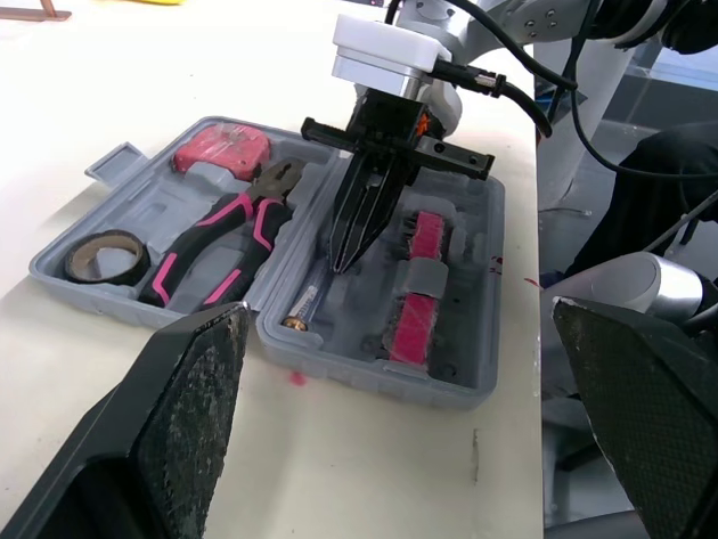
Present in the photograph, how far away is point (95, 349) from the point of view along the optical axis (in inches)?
8.13

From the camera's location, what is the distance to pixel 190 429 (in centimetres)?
6.9

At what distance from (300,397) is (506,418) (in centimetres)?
10.0

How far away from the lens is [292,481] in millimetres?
182

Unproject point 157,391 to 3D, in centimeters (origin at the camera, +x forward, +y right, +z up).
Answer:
(6.2, -2.8, -1.7)

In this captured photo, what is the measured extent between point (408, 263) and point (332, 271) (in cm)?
4.4

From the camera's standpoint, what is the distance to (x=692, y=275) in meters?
0.372

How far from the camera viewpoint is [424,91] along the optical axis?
0.695ft

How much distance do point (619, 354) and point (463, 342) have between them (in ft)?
0.517

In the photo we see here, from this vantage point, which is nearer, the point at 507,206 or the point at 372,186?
the point at 372,186

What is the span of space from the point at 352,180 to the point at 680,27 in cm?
24.4

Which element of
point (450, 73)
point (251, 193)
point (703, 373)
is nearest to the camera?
point (703, 373)

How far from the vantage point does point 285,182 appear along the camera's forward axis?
0.303 m

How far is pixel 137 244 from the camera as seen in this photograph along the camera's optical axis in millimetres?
242

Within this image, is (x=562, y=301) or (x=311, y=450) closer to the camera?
(x=562, y=301)

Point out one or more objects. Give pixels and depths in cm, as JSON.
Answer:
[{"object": "pink-and-black pliers", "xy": [234, 220], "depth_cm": 26.8}, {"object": "tool case", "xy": [372, 381], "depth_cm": 20.2}, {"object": "tape roll", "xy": [79, 263], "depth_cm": 22.8}, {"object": "red tape measure", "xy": [220, 149], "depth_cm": 31.5}]

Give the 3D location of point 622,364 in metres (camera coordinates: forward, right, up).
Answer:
(0.078, 0.047, -0.017)

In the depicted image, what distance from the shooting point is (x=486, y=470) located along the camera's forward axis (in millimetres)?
197
